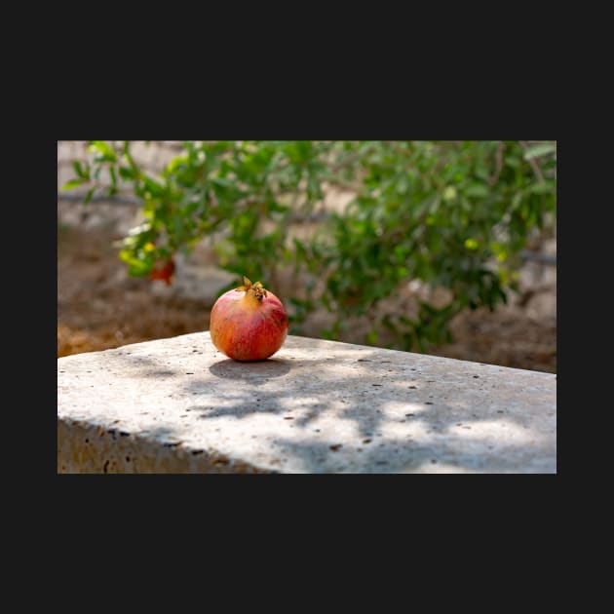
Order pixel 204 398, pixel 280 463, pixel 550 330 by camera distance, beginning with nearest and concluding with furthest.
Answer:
pixel 280 463 < pixel 204 398 < pixel 550 330

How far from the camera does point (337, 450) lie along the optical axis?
5.63 feet

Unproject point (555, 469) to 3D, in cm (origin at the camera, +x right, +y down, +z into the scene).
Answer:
(48, 31, 164)

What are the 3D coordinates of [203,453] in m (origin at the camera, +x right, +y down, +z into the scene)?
(-0.21, 0.30, 1.71)

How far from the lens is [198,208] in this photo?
3.88 meters

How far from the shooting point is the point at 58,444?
1942 millimetres

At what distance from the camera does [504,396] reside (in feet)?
6.81

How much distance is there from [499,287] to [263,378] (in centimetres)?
234

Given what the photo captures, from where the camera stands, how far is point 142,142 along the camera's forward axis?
658 centimetres

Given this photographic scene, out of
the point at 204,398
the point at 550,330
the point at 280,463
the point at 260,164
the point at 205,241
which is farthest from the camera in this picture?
the point at 205,241

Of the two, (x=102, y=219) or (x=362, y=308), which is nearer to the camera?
(x=362, y=308)

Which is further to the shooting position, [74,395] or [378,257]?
[378,257]

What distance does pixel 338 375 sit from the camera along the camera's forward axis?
2.29 meters

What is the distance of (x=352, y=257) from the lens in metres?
4.21

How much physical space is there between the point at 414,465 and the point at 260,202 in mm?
2620

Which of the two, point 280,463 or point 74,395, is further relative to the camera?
point 74,395

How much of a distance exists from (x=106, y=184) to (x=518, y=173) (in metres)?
3.93

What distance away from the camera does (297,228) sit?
6184mm

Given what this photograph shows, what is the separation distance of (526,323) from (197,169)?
2.61 metres

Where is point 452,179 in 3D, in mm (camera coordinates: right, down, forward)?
(662, -578, 3834)

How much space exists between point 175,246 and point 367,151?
1248mm

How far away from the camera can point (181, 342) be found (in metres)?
2.72

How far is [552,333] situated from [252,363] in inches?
130
